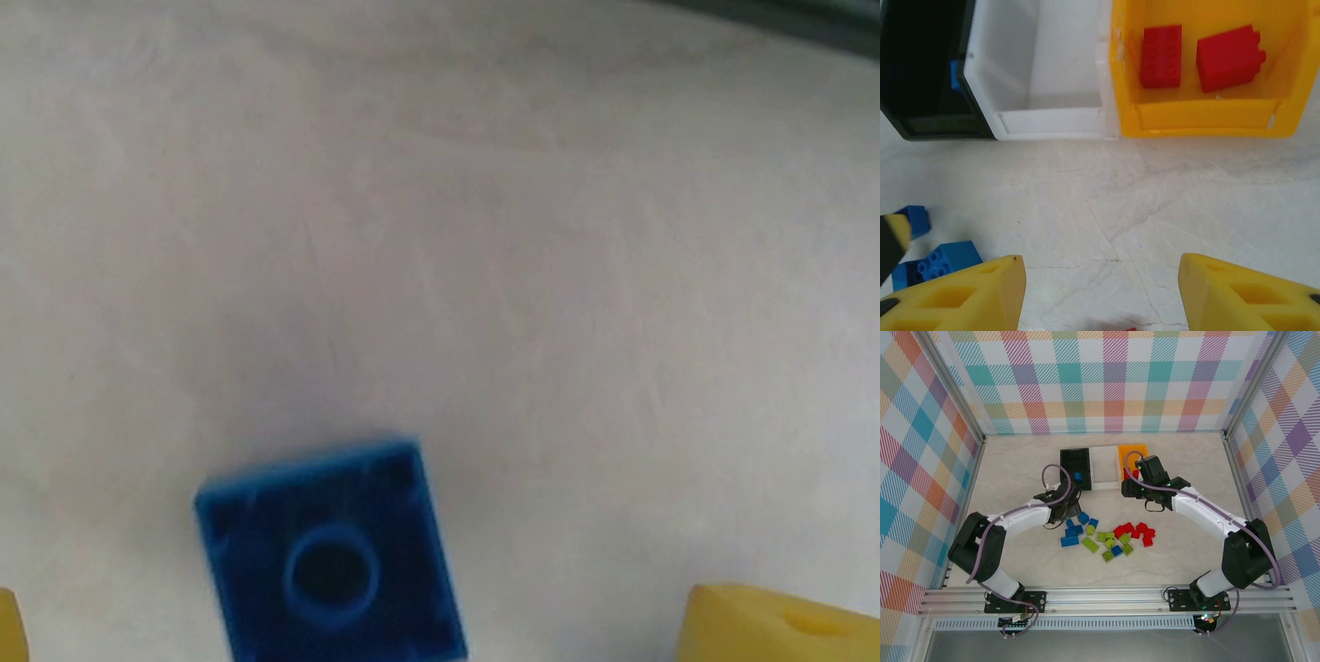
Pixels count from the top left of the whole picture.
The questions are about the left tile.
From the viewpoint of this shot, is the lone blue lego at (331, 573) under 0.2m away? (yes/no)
yes
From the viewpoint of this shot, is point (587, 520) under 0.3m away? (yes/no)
yes
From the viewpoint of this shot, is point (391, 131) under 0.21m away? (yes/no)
yes
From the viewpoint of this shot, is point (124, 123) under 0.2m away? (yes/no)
yes
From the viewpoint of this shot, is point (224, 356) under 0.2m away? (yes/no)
yes
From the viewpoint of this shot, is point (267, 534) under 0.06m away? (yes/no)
no
